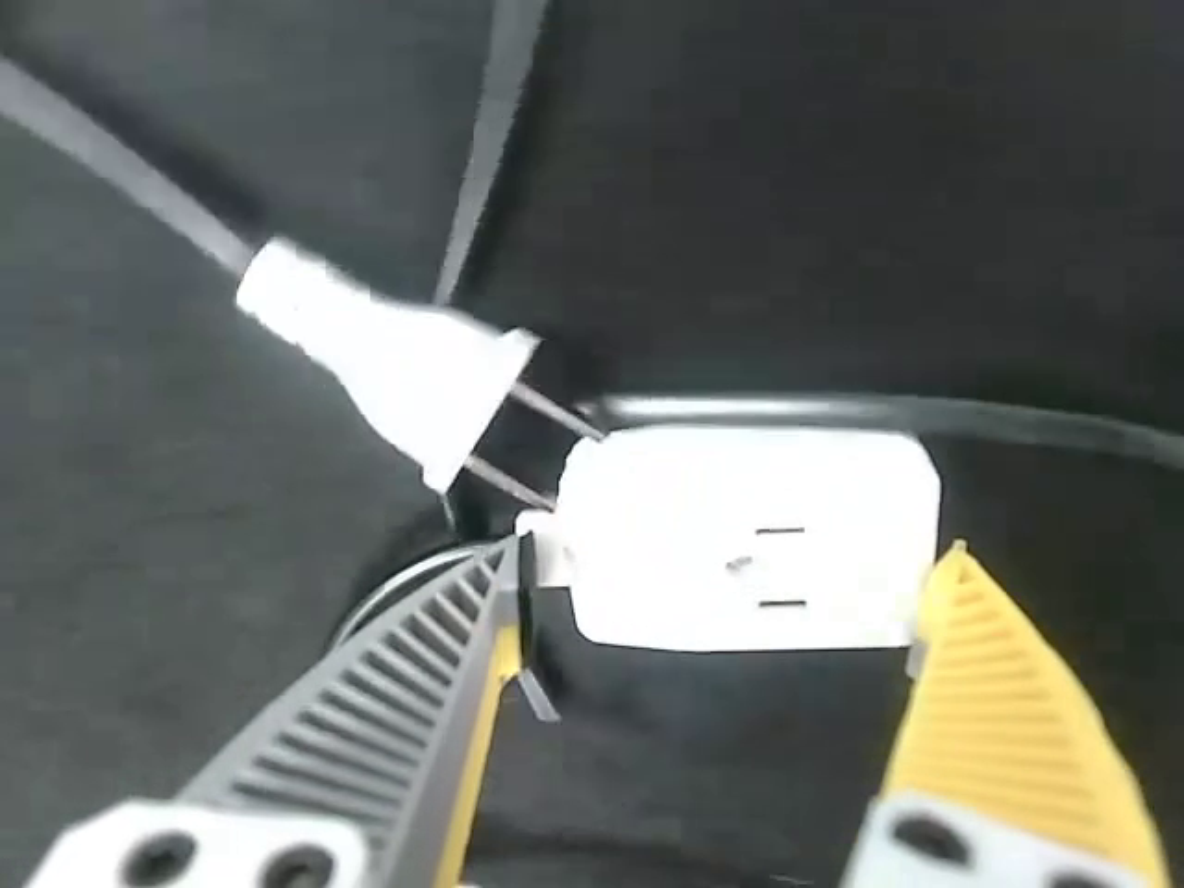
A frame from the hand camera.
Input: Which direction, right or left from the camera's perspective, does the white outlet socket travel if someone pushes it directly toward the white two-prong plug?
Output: left
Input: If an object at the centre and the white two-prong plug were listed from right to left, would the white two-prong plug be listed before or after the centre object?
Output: after
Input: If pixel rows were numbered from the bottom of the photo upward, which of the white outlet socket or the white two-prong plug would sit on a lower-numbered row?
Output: the white outlet socket
